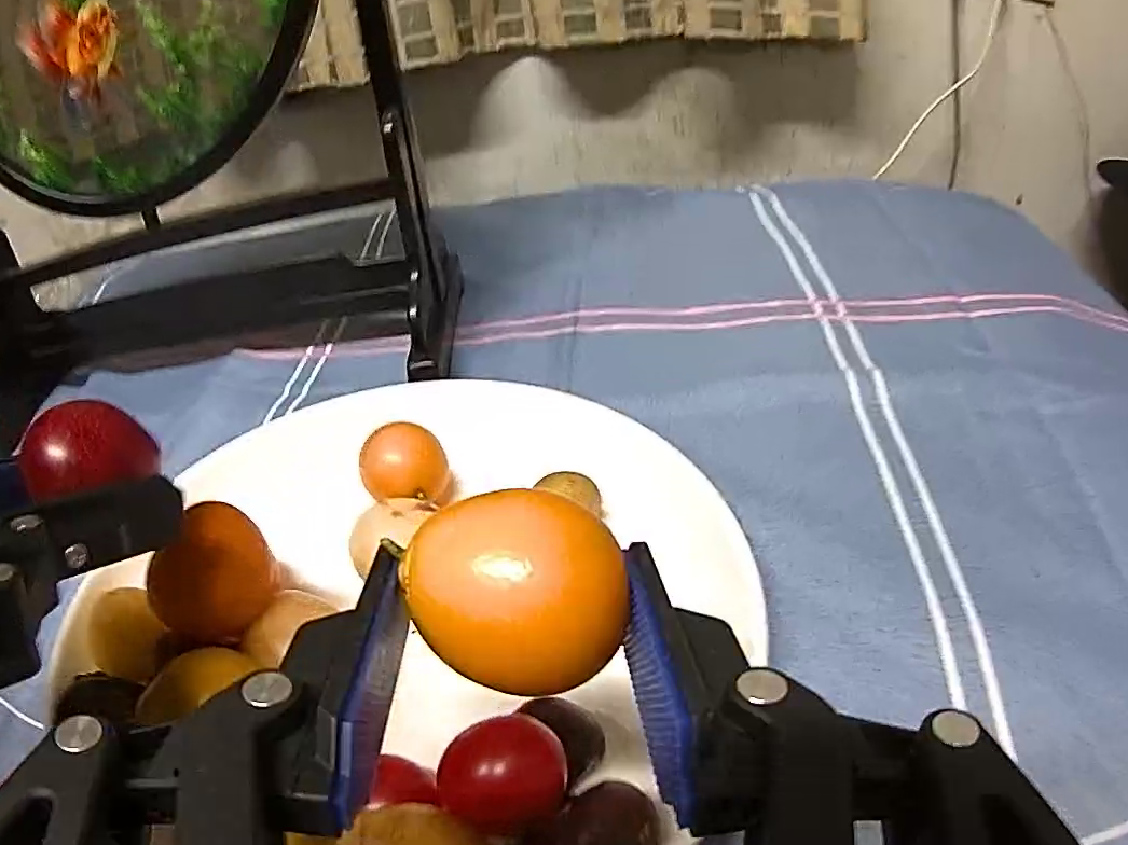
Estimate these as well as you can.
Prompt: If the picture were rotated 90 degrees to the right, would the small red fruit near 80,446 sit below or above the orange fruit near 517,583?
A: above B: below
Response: A: above

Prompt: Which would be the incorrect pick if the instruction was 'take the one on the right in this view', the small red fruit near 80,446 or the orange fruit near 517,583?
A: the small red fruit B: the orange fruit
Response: A: the small red fruit

